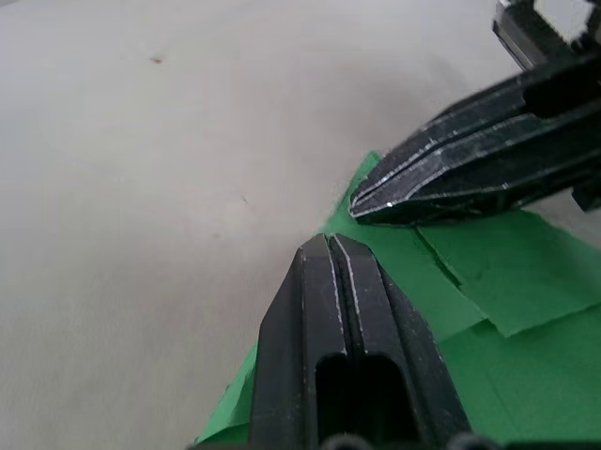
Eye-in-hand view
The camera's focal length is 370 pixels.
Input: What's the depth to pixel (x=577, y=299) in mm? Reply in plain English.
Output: It's about 96 mm away.
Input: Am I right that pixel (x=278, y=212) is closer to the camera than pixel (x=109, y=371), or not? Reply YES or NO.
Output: NO
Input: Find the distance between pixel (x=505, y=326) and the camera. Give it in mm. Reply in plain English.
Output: About 90 mm.
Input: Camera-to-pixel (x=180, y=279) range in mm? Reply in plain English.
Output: Looks like 113 mm.
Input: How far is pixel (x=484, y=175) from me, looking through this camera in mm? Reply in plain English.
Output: 93 mm or so.
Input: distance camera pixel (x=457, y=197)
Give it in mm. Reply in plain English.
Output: About 96 mm from the camera.
